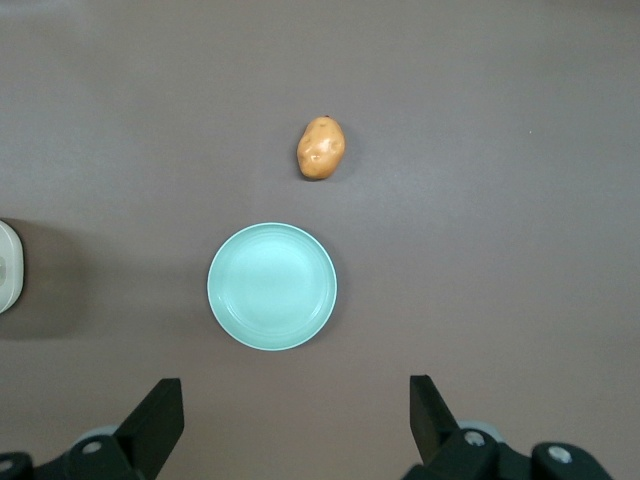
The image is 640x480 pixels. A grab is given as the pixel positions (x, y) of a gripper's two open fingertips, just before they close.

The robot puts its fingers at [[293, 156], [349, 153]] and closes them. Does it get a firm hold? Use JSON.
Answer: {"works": true}

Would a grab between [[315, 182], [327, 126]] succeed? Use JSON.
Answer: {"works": false, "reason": "finger_hits_object"}

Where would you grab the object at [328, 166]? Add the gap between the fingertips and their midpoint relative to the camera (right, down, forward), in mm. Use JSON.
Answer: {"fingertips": [[291, 148], [351, 149]], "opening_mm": 89, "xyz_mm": [-5, -137, 579]}

